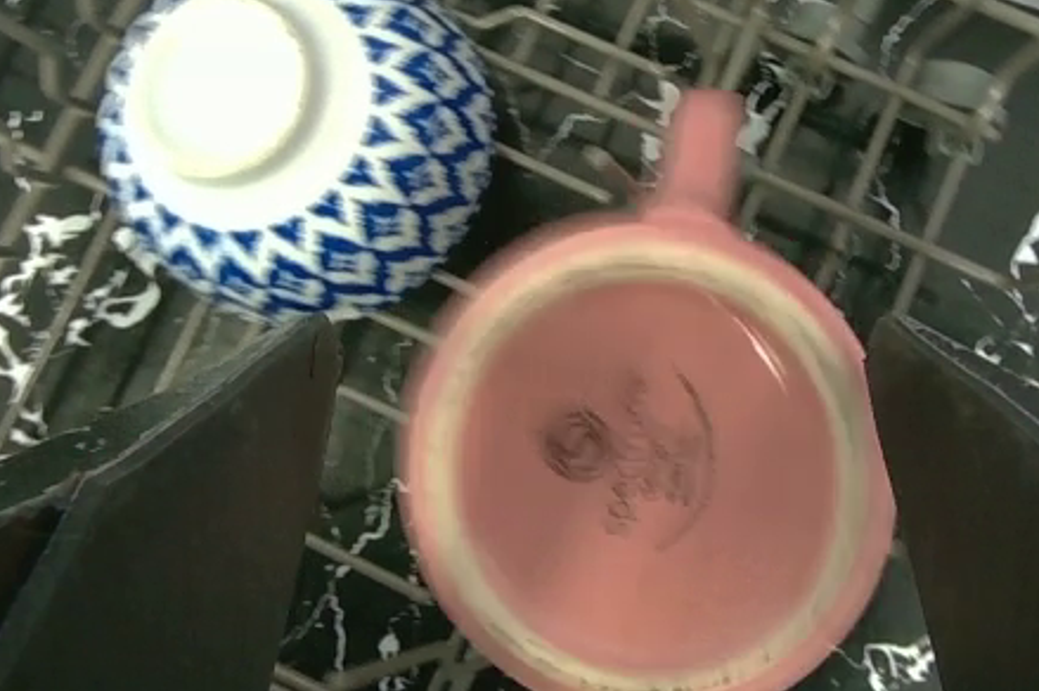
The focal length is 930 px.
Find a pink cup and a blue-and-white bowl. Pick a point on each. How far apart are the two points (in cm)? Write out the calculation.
Pink cup: pixel (647, 502), depth ≈ 16.0 cm
Blue-and-white bowl: pixel (292, 133), depth ≈ 23.5 cm
Gap across the image ≈ 11.2 cm
Depth gap = 23.5 − 16.0 = 7.5 cm
Distance = √(gap across the image² + depth gap²) = √(11.2² + 7.5²) = 13.5 cm
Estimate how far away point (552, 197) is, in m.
0.32
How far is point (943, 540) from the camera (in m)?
0.12
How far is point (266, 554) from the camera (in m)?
0.12
